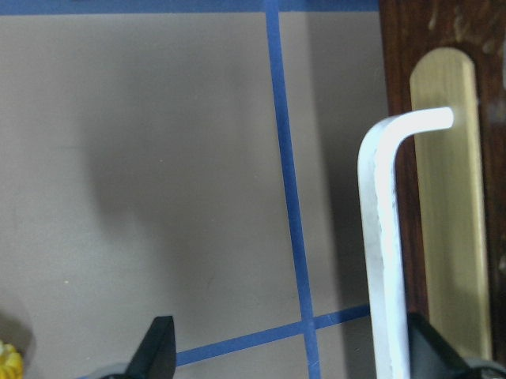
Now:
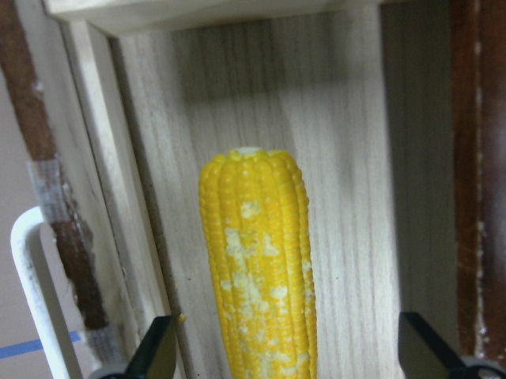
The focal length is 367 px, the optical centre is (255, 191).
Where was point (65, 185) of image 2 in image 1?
out of view
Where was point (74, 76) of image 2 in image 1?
out of view
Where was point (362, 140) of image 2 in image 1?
out of view
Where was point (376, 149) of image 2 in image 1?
out of view
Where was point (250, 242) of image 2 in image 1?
out of view
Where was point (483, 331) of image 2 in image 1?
out of view
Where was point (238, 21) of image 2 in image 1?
out of view
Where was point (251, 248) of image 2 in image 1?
out of view
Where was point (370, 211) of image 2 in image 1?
out of view
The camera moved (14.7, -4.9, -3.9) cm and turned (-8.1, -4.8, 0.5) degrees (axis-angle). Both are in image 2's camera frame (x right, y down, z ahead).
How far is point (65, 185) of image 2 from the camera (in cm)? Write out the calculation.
Same point in image 1: out of view, so can't triangulate
Depth ≈ 11.4 cm
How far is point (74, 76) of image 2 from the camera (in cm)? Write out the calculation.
Same point in image 1: out of view, so can't triangulate
Depth ≈ 13.5 cm
